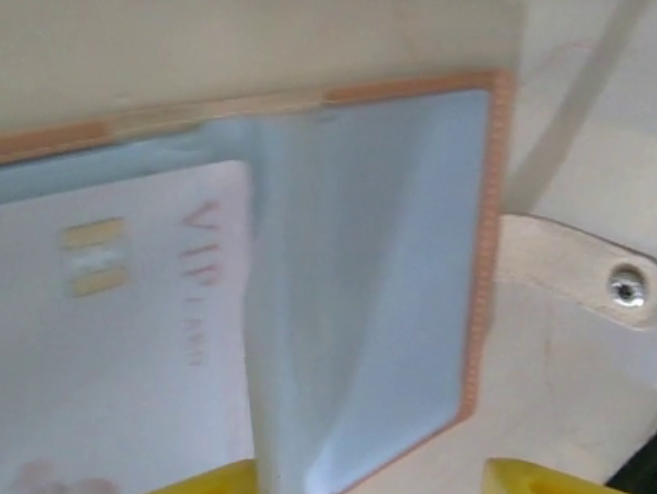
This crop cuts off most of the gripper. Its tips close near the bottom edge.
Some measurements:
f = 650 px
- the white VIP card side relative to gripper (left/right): left
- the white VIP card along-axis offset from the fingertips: 1.4 centimeters
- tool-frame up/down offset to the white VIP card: 1.9 centimeters up
